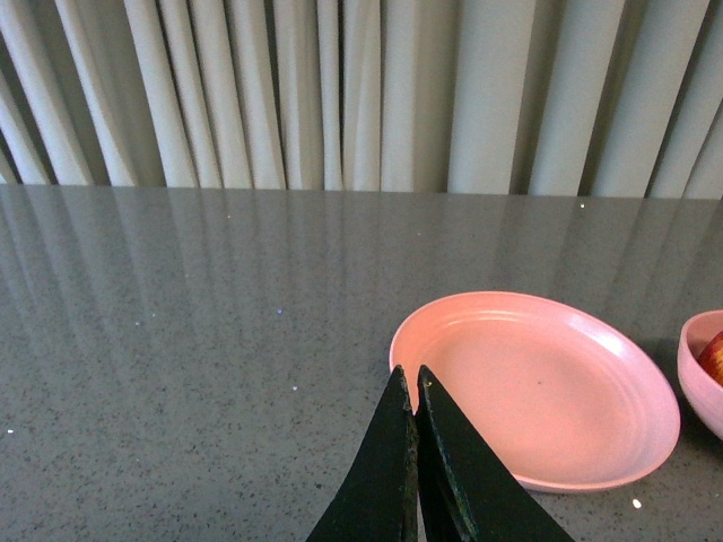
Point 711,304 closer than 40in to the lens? yes
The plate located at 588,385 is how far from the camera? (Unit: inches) 13.5in
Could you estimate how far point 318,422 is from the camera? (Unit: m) 0.316m
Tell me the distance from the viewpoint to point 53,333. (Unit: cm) 40.0cm
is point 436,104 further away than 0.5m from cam yes
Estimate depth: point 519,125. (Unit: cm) 67.2cm
